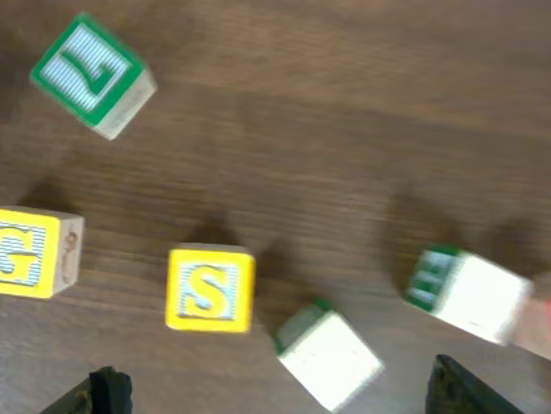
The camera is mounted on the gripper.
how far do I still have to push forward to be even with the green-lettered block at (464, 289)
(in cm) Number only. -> 9.1
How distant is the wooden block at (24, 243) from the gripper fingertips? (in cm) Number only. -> 11.8
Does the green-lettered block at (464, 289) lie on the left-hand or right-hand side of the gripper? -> right
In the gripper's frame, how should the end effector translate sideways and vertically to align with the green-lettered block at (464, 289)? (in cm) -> 9.0 to the right; 3.2 down
